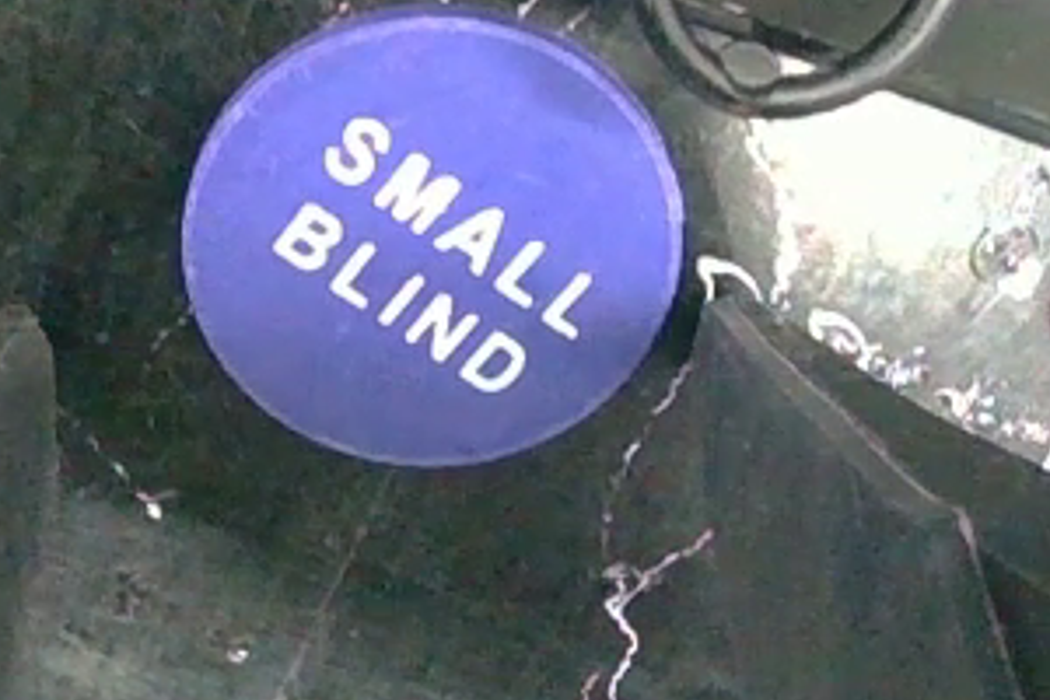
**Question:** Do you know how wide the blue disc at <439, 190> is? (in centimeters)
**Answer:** 4.5

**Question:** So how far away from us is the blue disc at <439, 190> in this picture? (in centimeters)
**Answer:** 13.1

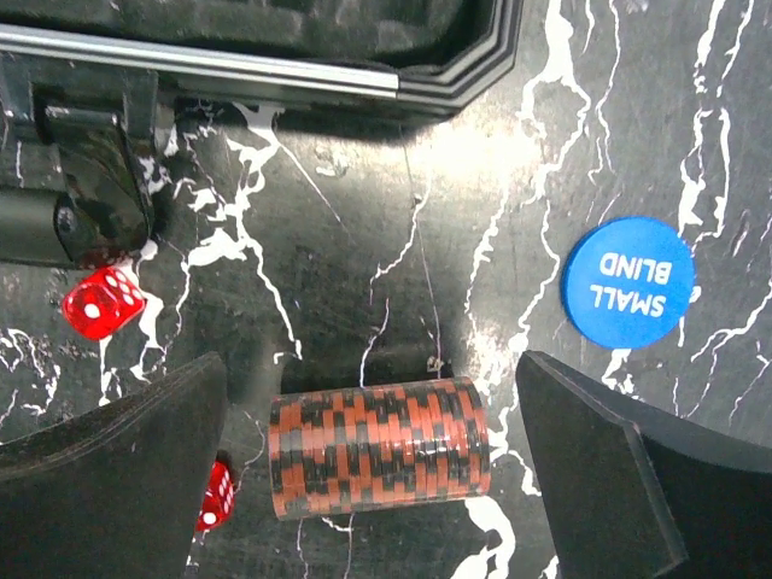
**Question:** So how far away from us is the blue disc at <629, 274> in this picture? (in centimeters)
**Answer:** 18.7

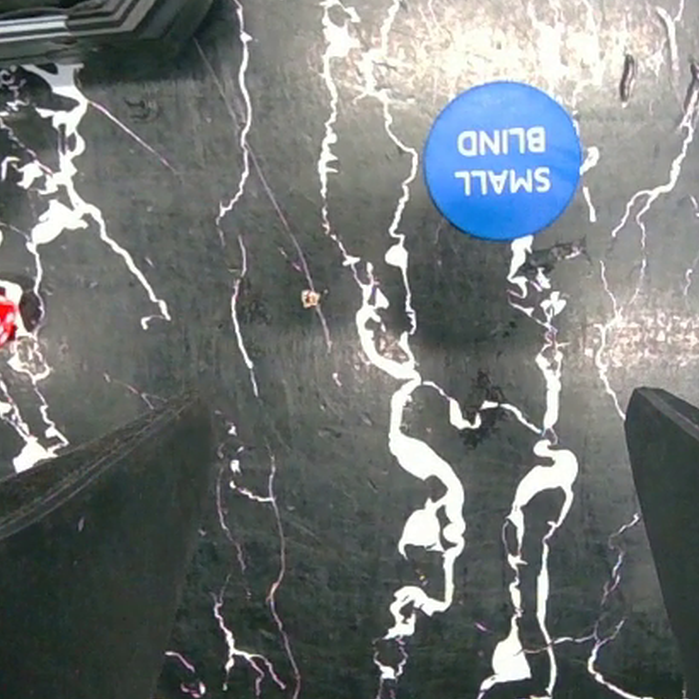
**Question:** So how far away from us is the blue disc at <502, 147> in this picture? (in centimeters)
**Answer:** 22.9

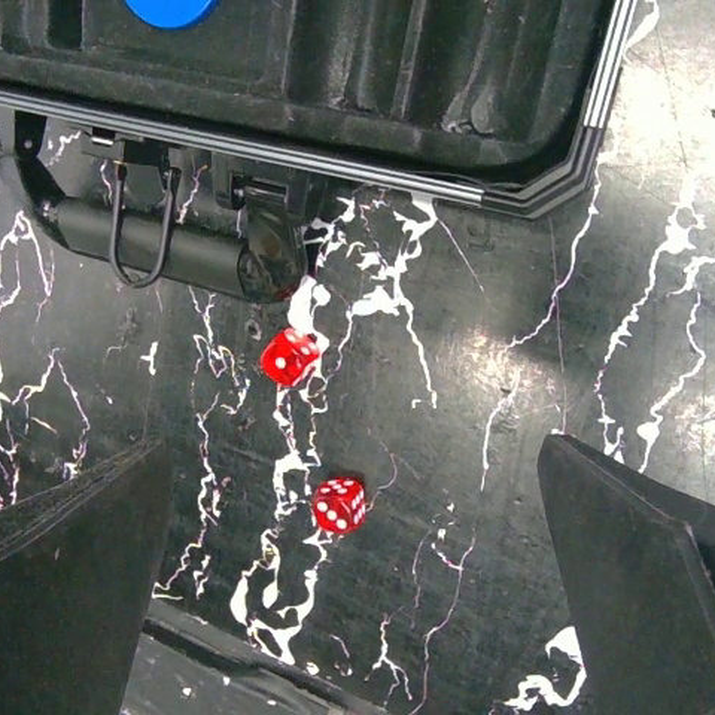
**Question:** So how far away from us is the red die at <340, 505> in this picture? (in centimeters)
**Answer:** 26.6

